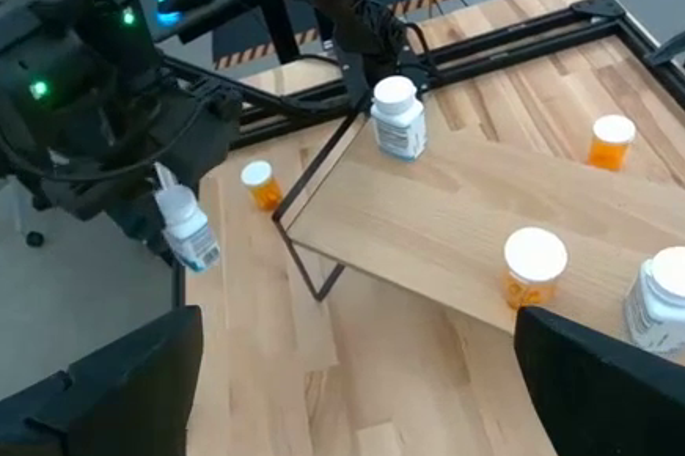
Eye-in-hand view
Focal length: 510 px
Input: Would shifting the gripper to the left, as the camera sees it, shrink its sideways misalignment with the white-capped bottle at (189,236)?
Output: yes
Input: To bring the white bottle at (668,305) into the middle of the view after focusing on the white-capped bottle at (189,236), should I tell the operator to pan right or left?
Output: right
